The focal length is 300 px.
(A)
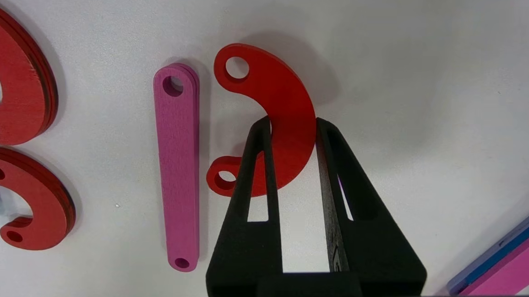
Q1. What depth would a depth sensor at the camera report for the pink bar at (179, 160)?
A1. About 15 cm.

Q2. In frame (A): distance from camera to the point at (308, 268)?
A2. About 18 cm.

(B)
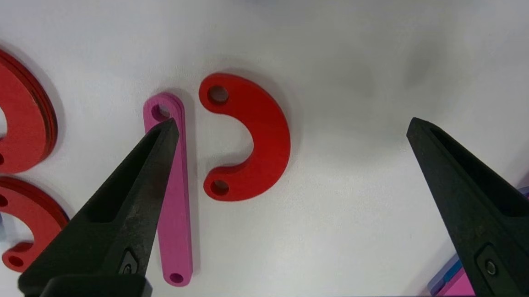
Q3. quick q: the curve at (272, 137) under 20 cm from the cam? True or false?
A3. True.

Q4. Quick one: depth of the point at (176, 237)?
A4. About 18 cm.

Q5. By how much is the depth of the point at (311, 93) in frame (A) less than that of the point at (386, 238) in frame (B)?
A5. 4 cm.

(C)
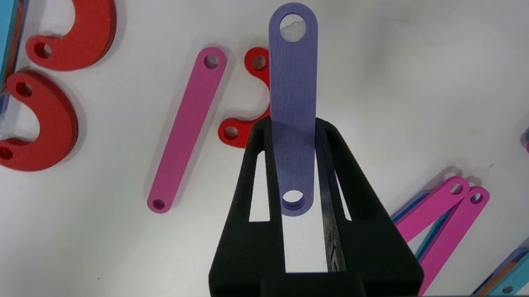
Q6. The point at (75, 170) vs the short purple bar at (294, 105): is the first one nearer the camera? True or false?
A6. False.

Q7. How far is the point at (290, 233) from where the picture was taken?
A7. About 24 cm.

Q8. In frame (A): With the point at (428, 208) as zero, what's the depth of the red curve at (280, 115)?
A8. About -3 cm.

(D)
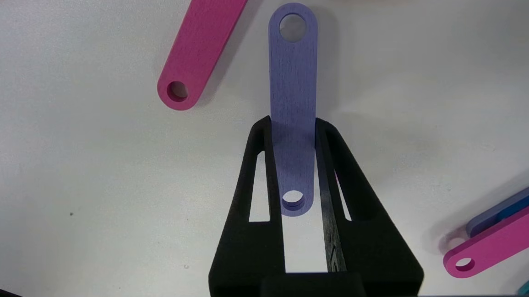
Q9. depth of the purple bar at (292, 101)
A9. About 11 cm.

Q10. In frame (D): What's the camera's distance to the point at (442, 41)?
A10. About 12 cm.

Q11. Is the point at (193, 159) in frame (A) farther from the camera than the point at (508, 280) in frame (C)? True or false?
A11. False.

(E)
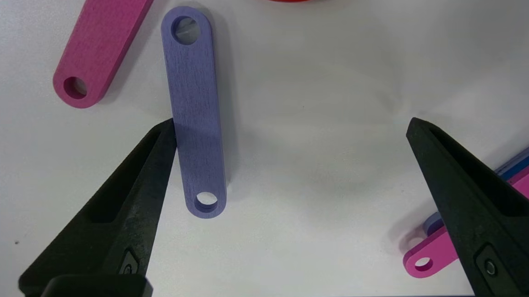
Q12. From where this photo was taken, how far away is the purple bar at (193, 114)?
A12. About 12 cm.

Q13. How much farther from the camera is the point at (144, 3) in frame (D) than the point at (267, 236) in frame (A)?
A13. 4 cm.

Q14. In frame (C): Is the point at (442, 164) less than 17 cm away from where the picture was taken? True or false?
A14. False.

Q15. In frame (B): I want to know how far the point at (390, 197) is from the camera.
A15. About 16 cm.

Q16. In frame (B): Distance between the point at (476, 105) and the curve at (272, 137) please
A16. About 10 cm.

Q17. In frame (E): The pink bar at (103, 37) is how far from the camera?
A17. About 11 cm.

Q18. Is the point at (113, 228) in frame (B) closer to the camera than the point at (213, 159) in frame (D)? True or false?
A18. True.

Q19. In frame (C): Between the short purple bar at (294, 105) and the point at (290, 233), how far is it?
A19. About 15 cm.

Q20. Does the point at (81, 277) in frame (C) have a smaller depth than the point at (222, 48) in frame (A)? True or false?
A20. False.

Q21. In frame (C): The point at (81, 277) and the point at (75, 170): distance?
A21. About 10 cm.

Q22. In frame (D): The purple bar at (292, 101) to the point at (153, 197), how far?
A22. About 9 cm.

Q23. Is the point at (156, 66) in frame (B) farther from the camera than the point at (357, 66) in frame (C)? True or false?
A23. False.

